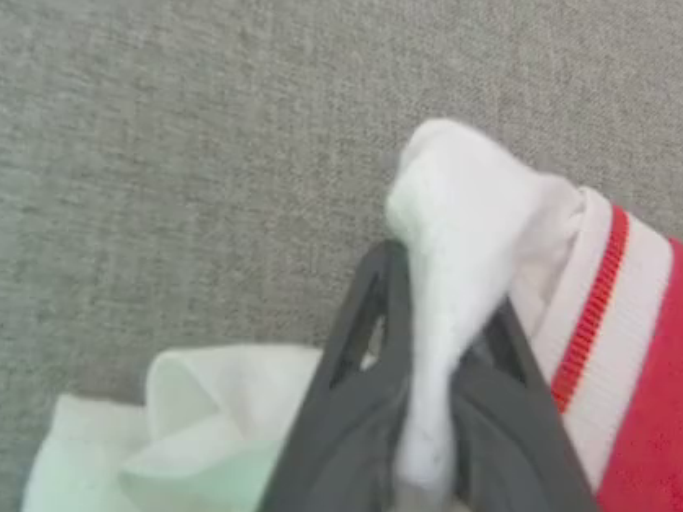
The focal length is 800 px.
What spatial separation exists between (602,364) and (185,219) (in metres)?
0.068

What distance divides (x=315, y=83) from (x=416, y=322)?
74 mm

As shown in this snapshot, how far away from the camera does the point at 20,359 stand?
116 millimetres

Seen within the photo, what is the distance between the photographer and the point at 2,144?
12.1 cm

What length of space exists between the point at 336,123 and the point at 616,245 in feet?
0.191

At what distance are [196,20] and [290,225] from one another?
0.039 metres

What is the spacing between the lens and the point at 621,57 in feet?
0.643

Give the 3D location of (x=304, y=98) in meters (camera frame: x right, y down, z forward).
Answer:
(-0.007, -0.029, 0.146)

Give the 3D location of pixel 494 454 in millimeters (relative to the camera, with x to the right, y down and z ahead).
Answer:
(14, 18, 72)

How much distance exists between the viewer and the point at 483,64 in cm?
17.0

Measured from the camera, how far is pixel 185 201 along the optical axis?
131 mm

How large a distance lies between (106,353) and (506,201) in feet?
0.203

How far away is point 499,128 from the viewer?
16.8cm

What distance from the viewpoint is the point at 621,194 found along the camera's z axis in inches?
7.15

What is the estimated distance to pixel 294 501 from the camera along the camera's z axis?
6.9cm

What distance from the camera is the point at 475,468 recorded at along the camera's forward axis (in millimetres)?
73

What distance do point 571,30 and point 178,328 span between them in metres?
0.122

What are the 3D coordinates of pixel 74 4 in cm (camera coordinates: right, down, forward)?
(-4.2, -4.0, 13.1)
